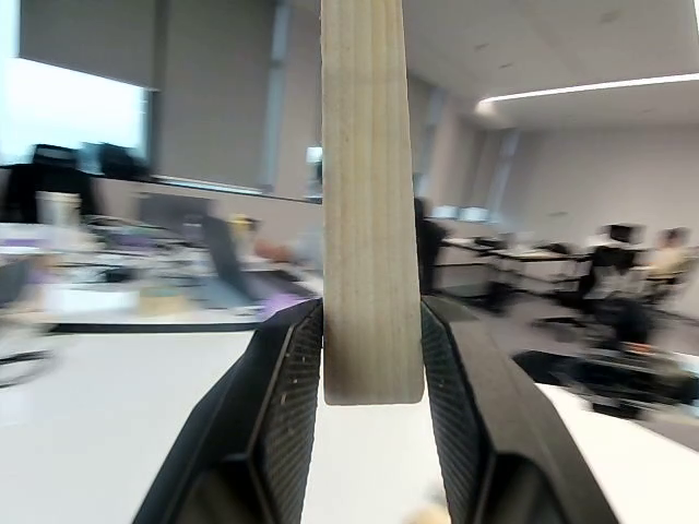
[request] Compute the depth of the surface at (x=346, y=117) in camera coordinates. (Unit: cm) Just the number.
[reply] 10.4
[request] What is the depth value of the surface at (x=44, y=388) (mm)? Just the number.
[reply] 465
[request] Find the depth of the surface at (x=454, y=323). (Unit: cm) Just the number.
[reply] 7.7
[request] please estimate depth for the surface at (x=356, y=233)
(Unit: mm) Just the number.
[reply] 98
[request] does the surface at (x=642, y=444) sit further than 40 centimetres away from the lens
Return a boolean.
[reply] True
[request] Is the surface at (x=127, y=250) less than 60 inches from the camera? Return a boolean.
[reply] True
